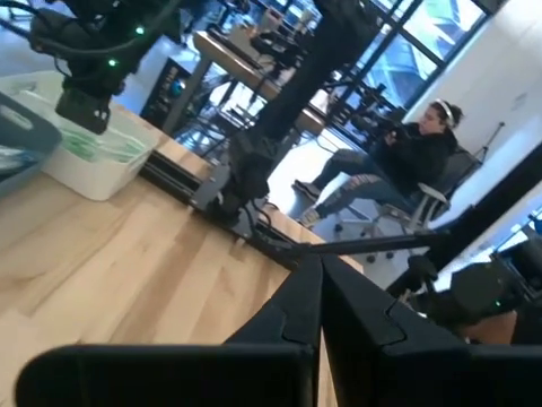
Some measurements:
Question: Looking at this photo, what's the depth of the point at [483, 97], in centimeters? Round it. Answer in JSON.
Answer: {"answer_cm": 392}

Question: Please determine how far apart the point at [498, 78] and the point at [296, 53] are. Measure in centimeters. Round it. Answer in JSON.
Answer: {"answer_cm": 307}

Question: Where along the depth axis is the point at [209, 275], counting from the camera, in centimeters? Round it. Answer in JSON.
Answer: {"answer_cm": 57}

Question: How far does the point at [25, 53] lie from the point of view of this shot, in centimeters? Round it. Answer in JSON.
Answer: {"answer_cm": 256}

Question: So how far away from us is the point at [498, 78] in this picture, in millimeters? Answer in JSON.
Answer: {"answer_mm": 3833}

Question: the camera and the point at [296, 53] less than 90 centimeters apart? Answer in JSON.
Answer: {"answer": false}

